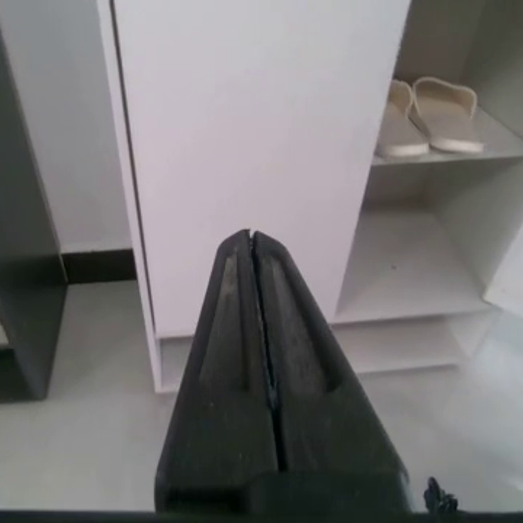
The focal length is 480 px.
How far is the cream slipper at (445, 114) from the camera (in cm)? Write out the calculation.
True size ≈ 8.4 cm
Edge pixels: (411, 112), (472, 116)
Apparent size = √((472 - 411)² + (116 - 112)²) = 61 px
Depth = focal length · true size / apparent size = 480 · 8.4 / 61 = 66.1 cm
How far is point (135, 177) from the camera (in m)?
0.50
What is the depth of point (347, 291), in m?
0.75
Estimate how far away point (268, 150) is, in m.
0.50
